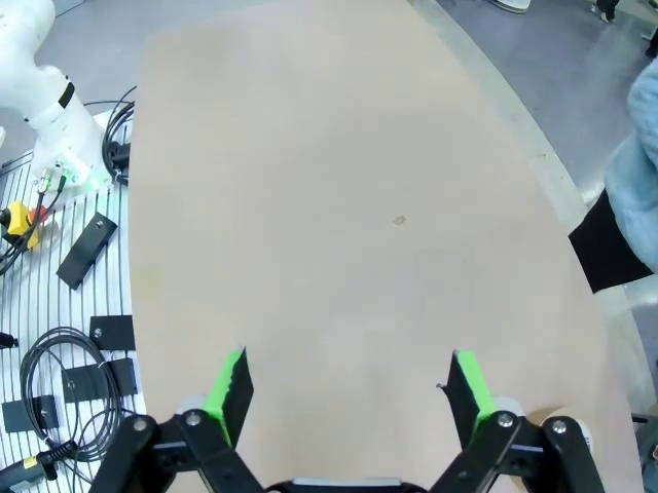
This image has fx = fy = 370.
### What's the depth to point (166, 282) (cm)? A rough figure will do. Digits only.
42

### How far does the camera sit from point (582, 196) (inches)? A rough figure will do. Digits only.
60

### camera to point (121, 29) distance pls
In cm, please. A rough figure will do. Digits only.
209

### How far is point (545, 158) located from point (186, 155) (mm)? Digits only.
1732

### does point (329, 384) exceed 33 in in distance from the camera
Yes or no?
No.

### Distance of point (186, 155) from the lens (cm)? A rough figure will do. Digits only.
50

